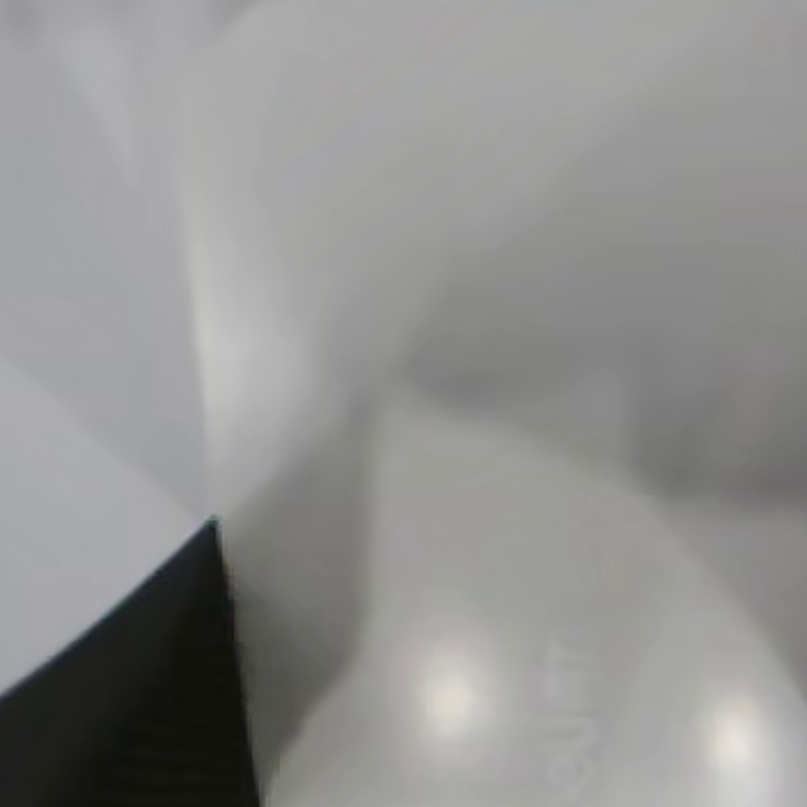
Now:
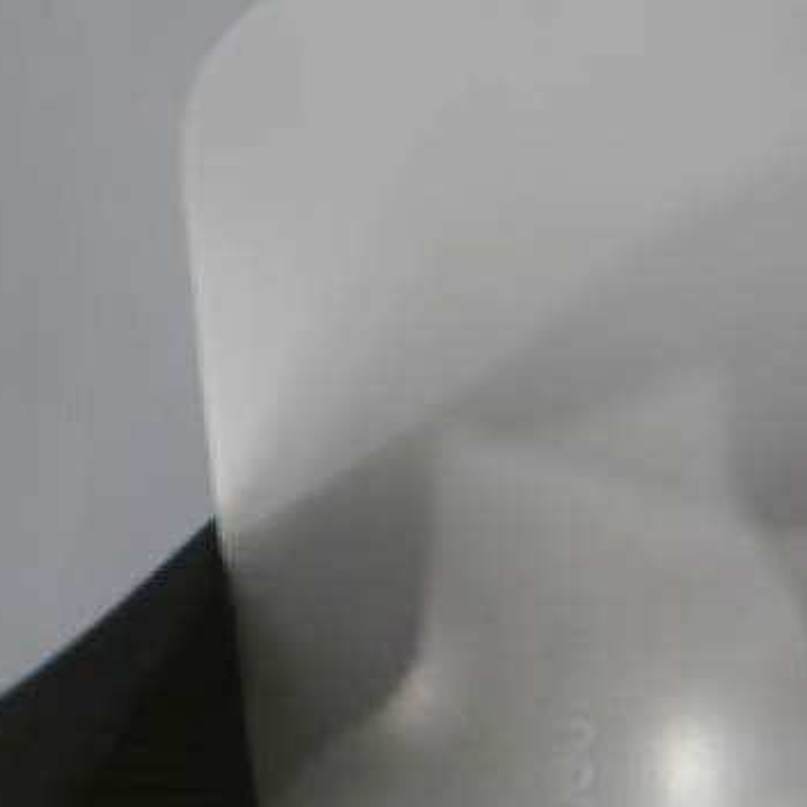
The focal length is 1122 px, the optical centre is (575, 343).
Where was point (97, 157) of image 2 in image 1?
out of view
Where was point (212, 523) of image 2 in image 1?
on the gripper
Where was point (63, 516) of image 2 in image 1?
out of view
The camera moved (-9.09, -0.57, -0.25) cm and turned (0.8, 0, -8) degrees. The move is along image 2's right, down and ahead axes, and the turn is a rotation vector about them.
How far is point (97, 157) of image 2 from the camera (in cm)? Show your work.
Same point in image 1: out of view, so can't triangulate
Depth by eye ≈ 11.8 cm
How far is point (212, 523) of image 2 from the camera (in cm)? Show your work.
Same point in image 1: it moves with the camera, so can't triangulate
Depth by eye ≈ 10.8 cm
